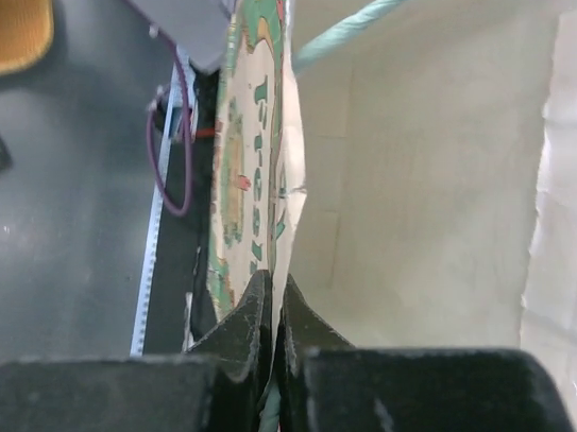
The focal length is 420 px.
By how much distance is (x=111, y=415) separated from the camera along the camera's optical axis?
31 millimetres

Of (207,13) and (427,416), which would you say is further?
(207,13)

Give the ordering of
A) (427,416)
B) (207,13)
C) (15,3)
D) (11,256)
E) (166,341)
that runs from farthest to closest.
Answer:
(15,3), (11,256), (166,341), (207,13), (427,416)

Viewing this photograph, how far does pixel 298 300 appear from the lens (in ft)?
0.369

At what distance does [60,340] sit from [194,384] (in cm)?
56.0

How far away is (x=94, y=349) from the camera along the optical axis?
498mm

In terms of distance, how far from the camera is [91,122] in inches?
23.37

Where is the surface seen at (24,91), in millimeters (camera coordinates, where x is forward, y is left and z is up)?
(608, 392, 185)

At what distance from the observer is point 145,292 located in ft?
1.700

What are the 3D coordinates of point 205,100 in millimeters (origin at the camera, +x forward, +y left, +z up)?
(550, 110, 153)

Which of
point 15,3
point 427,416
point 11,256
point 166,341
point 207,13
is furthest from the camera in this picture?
point 15,3

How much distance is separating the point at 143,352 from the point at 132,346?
0.018 metres

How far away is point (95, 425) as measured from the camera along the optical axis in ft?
0.101

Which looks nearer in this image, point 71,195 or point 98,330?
point 98,330

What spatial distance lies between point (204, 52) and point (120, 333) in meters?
0.345

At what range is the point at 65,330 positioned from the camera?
19.85 inches

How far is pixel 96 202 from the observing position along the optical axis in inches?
21.90

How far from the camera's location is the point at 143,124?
593 millimetres

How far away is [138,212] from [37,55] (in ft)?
0.982

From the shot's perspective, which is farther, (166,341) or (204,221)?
(204,221)

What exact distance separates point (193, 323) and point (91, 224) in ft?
0.634

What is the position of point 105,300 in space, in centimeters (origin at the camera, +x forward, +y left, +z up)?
(51.6, 23.0, -10.7)

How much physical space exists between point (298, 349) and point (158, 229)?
495 millimetres
